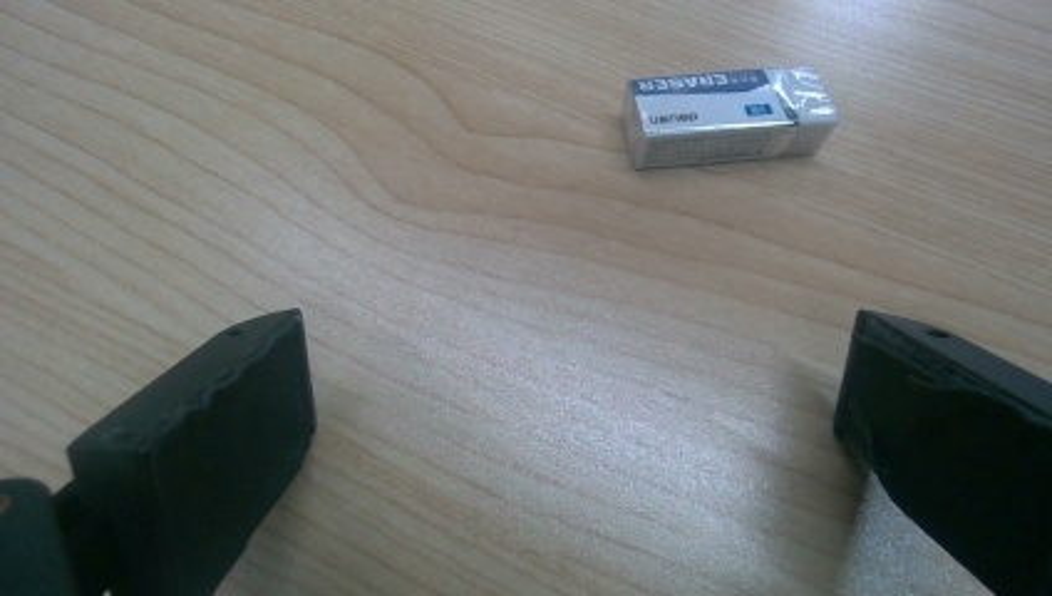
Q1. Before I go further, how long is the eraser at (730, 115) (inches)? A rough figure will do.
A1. 2in

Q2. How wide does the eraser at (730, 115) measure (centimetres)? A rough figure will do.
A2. 2cm

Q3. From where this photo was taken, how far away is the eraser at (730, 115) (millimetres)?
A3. 114mm

